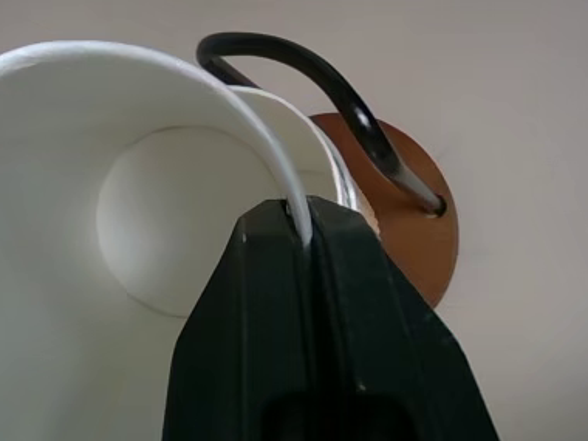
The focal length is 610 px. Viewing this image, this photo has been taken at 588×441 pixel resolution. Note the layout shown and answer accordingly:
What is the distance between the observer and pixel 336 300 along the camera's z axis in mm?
68

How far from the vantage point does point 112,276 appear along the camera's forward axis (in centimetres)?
15.7

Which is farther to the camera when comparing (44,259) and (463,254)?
(463,254)

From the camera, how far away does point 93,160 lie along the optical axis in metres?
0.143

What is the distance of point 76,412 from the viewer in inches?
4.40

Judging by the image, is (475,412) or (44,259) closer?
(475,412)

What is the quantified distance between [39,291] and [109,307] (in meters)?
0.025

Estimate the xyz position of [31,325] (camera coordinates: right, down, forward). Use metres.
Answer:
(-0.053, 0.021, 0.119)

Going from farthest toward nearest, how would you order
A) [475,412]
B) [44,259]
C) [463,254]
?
[463,254] > [44,259] > [475,412]

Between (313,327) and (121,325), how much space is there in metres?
0.093

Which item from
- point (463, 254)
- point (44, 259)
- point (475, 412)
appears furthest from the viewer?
point (463, 254)

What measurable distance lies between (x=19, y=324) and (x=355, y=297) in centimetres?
7.7

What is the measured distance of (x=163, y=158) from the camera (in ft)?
0.489

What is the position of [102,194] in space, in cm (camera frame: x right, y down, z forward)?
(-4.9, -0.7, 15.2)

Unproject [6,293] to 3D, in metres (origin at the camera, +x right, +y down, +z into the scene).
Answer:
(-0.056, 0.014, 0.115)

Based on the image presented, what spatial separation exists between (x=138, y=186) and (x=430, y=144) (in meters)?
0.146

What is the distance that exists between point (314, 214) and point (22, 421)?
6.0cm

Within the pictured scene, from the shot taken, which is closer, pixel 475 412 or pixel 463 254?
pixel 475 412

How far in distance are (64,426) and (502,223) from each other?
7.63 inches

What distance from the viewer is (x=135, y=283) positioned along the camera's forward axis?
15.9 cm

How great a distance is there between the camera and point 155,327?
0.155 meters

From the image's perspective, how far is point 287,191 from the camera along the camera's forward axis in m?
0.086

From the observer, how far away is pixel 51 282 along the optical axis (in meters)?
0.134
